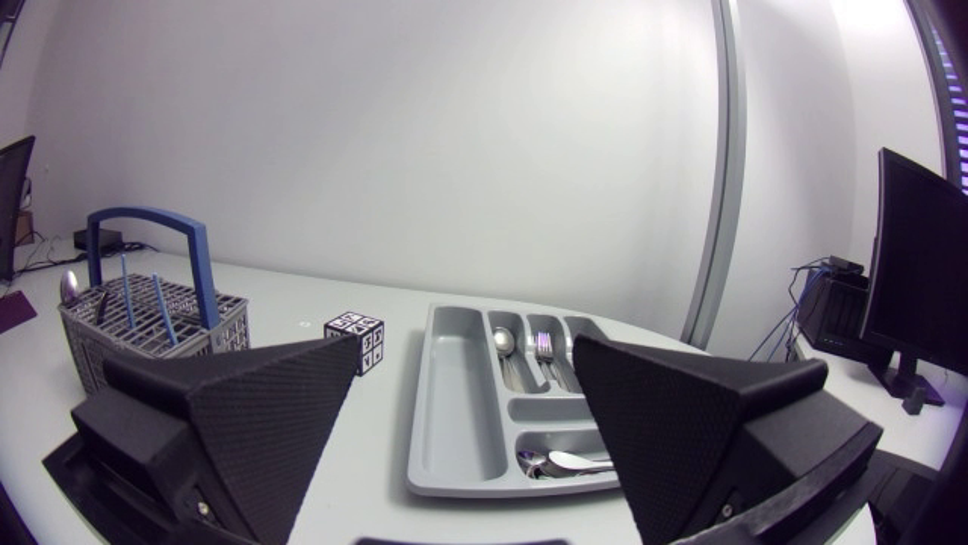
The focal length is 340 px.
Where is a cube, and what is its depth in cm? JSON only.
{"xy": [351, 324], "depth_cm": 42.9}
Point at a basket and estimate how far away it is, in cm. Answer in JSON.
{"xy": [206, 312], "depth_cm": 22.4}
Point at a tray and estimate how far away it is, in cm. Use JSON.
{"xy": [481, 421], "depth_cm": 35.7}
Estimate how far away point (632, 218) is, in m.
0.81
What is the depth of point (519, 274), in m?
0.83
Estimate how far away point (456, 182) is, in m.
0.78
